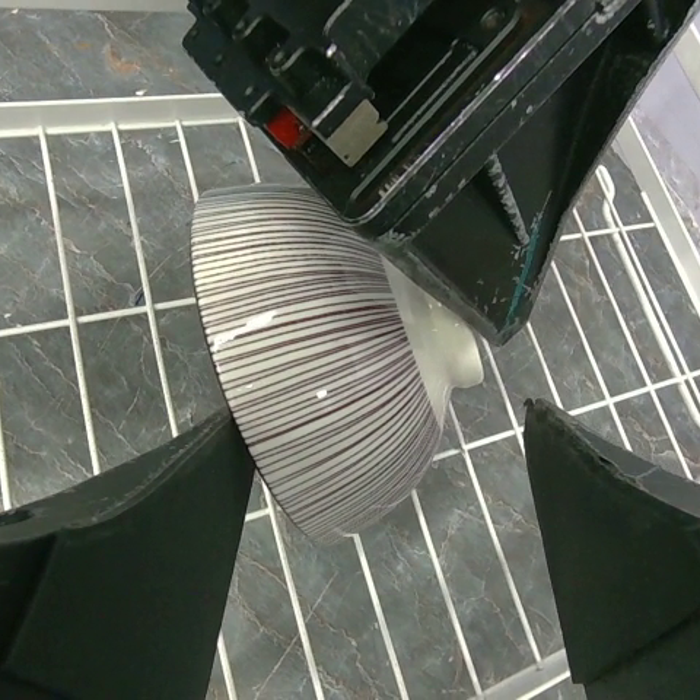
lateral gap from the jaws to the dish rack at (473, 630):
Right by 3.6cm.
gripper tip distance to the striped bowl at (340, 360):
3.1cm.
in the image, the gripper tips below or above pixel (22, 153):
Below.
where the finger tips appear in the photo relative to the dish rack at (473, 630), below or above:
Above.
